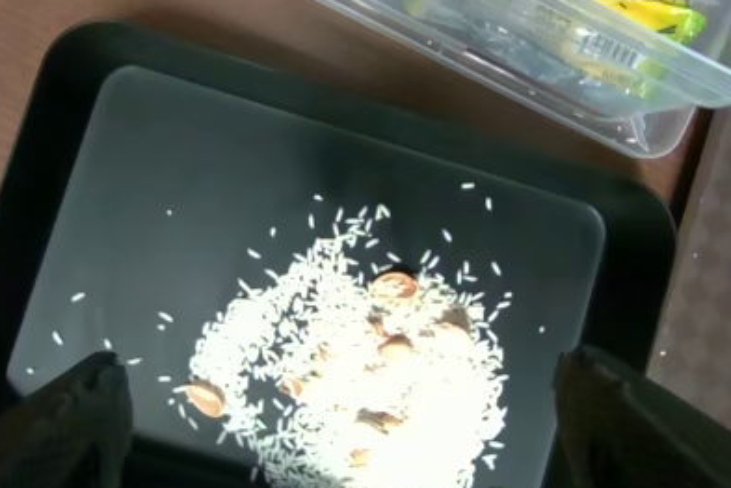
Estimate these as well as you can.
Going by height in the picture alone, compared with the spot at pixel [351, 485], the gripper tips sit higher.
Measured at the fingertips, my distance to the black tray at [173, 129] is 20.5 cm.
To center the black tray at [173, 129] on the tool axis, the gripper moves 7.5 cm left and 3.5 cm down.
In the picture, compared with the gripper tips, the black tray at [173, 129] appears higher.
